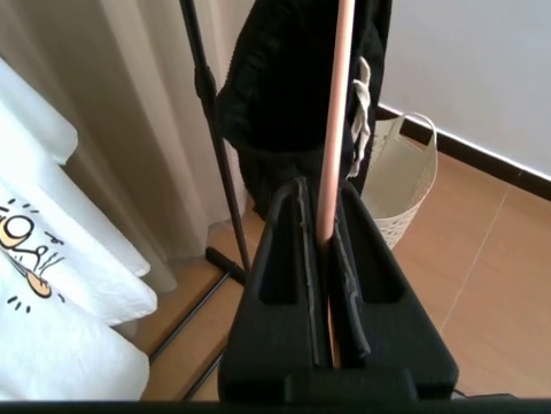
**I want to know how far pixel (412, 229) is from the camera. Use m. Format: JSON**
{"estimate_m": 1.37}

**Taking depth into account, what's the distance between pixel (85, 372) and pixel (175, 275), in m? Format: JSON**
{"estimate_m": 0.70}

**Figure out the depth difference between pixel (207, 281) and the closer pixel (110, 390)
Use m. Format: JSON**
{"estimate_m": 0.60}

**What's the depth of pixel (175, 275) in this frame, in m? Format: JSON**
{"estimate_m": 1.29}

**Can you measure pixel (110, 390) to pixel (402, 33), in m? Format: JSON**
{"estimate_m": 1.41}

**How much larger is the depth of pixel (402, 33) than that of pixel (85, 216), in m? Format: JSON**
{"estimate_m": 0.70}

